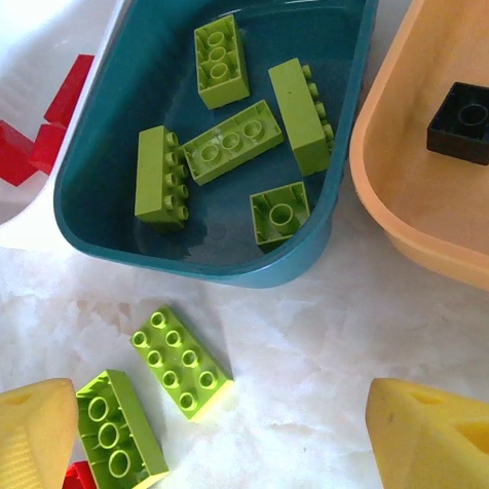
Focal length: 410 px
Measure how far the teal tub seen at (127, 68) is from the gripper's fingertips. I need it in cm. A rough figure will do.
About 25 cm.

